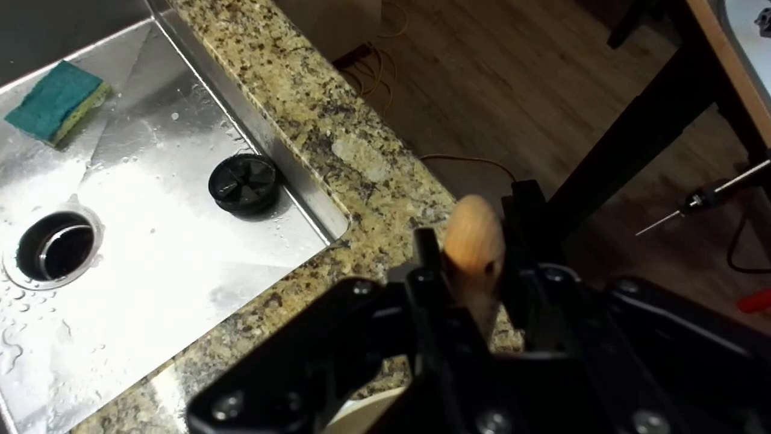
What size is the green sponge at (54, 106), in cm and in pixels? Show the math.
True span ≈ 11.1 cm
Opposite edges: (28, 133), (88, 72)
Span in pixels = √((88 - 28)² + (133 - 72)²) = 86 px
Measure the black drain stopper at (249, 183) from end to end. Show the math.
True span ≈ 8.4 cm
Opposite edges: (208, 187), (276, 181)
Span in pixels = √((276 - 208)² + (187 - 181)²) = 68 px
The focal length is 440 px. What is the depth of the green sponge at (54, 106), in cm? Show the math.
Depth = focal length · true span / span in pixels = 440 · 11.1 / 86 = 56.8 cm
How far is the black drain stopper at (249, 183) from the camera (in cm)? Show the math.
Depth = focal length · true span / span in pixels = 440 · 8.4 / 68 = 54.4 cm
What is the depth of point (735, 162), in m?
1.436
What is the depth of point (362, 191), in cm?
40.9
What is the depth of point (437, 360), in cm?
8.7
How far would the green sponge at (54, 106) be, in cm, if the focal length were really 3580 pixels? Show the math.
Depth = focal length · true span / span in pixels = 3580 · 11.1 / 86 = 462.1 cm
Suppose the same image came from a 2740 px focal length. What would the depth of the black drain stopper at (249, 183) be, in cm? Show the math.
Depth = focal length · true span / span in pixels = 2740 · 8.4 / 68 = 338.5 cm
